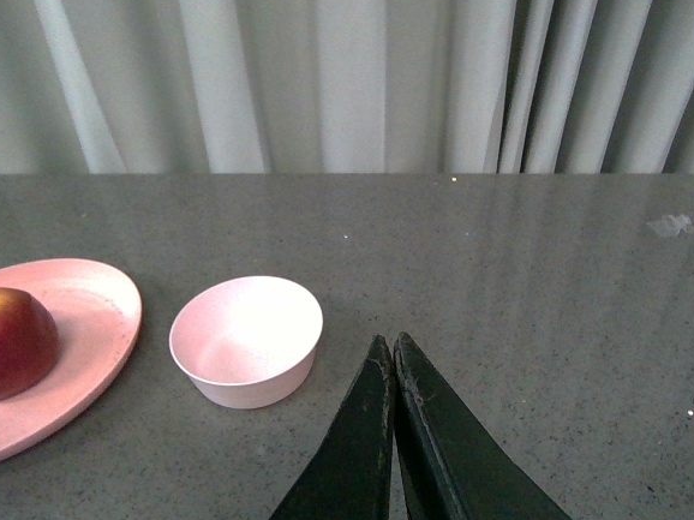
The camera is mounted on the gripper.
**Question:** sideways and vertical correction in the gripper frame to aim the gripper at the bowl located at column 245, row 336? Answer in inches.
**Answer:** left by 4.1 inches and down by 8.5 inches

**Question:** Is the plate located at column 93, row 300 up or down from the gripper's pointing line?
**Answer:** down

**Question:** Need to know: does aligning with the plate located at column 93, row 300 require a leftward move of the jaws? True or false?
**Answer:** true

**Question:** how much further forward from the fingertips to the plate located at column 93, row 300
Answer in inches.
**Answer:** about 11.6 inches

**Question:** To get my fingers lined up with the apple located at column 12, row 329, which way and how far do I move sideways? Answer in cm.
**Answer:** left by 26.5 centimeters

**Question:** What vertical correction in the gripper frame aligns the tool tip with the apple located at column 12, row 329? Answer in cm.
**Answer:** down by 16.7 centimeters

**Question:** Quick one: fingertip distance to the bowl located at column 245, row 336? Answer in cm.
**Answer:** about 34.6 centimeters

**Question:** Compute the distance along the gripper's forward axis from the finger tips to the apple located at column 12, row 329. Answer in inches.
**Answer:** about 7.8 inches

